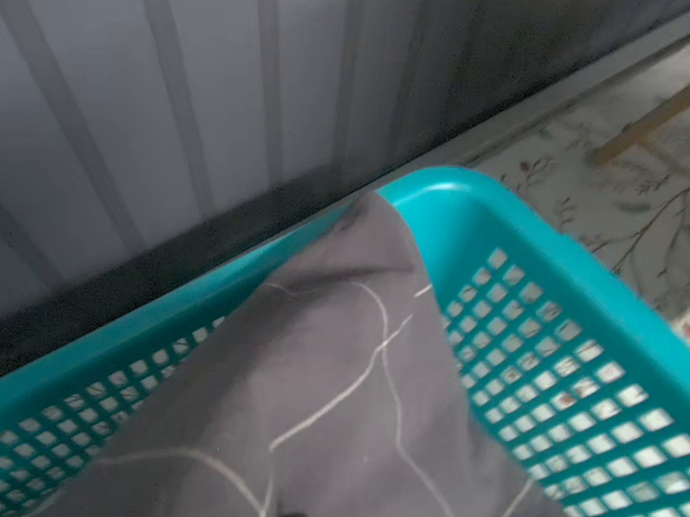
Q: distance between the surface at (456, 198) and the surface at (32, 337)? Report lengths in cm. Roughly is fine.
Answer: 28
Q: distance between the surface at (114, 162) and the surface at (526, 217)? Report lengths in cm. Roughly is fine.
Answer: 21
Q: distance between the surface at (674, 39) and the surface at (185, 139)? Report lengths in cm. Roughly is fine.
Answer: 48
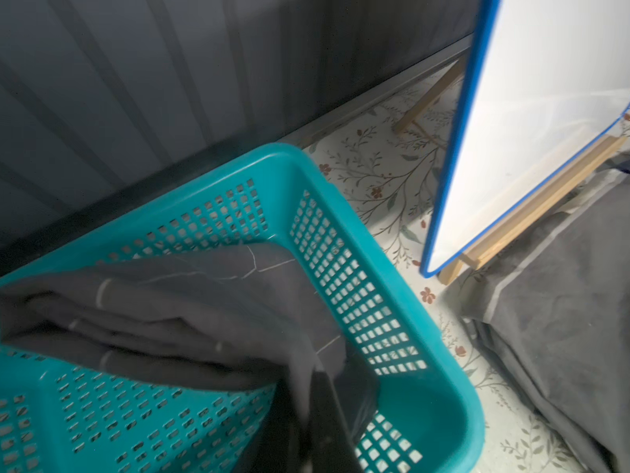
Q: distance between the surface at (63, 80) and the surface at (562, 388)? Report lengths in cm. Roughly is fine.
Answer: 49
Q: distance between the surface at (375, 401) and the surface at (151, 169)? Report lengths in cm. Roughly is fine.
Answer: 32
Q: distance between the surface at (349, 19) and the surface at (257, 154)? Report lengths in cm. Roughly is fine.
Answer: 21
